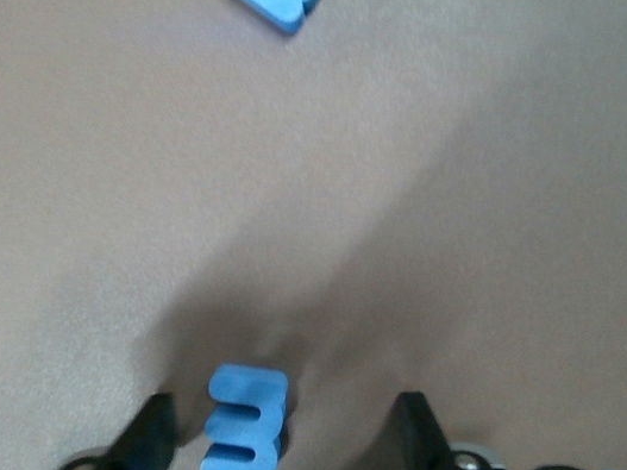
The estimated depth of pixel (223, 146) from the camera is 140 millimeters.
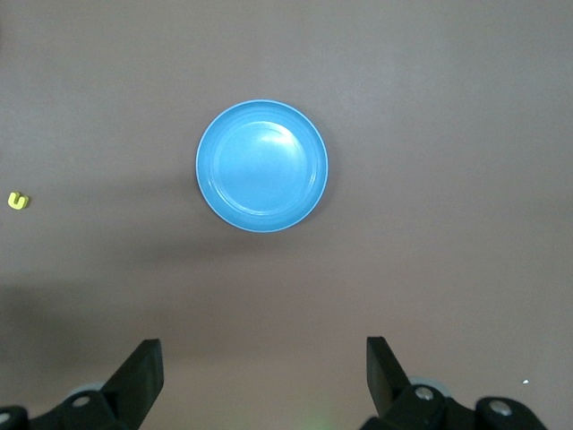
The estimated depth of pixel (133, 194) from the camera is 549 millimeters.
